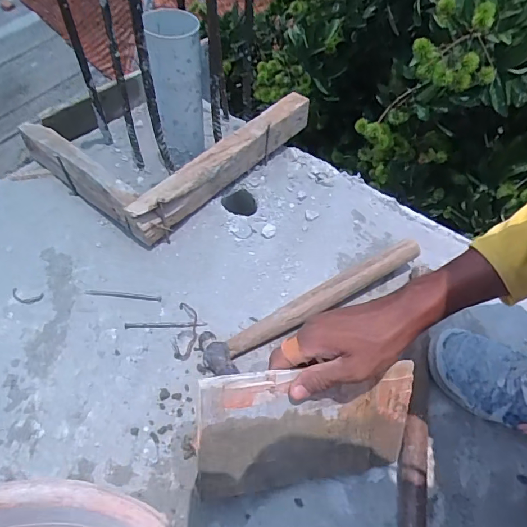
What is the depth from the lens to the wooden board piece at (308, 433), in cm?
45.4
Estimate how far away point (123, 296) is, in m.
0.618
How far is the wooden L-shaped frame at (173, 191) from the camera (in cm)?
77.6
